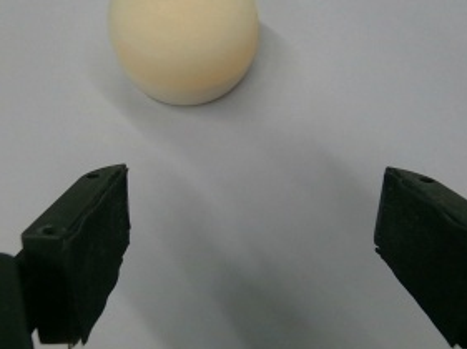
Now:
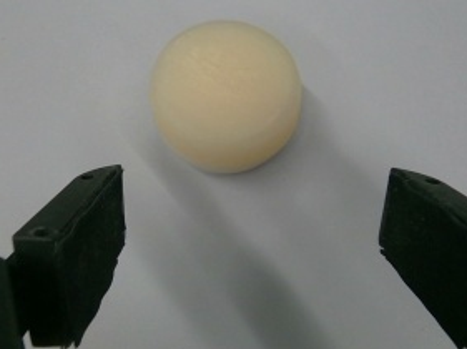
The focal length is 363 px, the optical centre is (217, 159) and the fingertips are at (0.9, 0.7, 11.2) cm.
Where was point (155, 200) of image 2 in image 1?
[136, 153]
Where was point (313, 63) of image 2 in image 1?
[271, 4]
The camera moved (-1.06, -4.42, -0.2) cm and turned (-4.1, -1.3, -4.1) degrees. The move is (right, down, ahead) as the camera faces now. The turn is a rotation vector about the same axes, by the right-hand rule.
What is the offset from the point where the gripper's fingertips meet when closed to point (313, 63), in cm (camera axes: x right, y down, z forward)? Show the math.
In image 1: (271, 4)
Lens distortion: small
Without the rotation = (271, 4) rotated by (4.1, 1.3, 4.1) degrees = (294, -24)
Shift in y = -24 - 63 = -87 px
Pixels from centre = -24 - 159 = -183 px
Depth = (focal length * move down - pixels from centre * move ahead) / shift = (363 * (-4.42) - (-183) * (-0.2)) / (-87) = (-1604.46 - 36.6) / (-87) = -1641.06 / (-87) = 18.9 cm
Right of the camera = (x - centre x) * depth / focal length = (313 - 217) * 18.9 / 363 = 5.0 cm
Down from the camera = (y - centre y) * depth / focal length = (63 - 159) * 18.9 / 363 = -5.0 cm
Offset = (right, down, depth) - fingertips = (5.0, -5.0, 18.9) - (0.9, 0.7, 11.2) = (4.1, -5.7, 7.7) cm
Between the fingers? no
